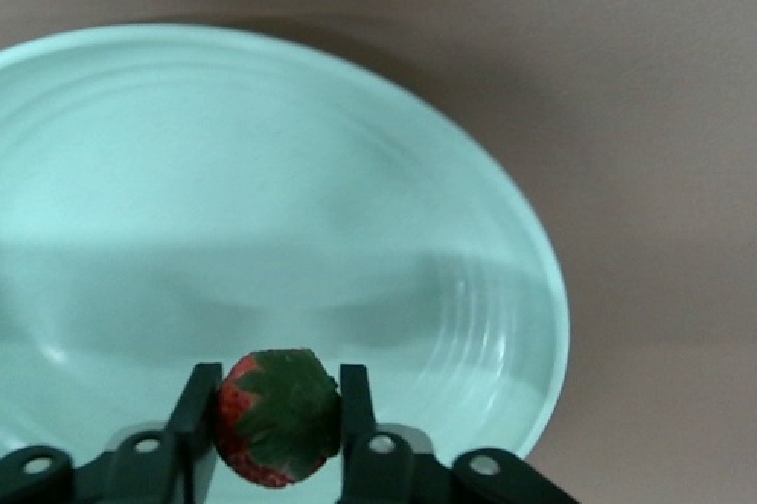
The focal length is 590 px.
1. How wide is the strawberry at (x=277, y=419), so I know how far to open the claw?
The strawberry at (x=277, y=419): about 3 centimeters.
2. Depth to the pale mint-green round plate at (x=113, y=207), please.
Around 16 centimeters.
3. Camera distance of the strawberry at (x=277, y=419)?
Somewhere near 13 centimeters.
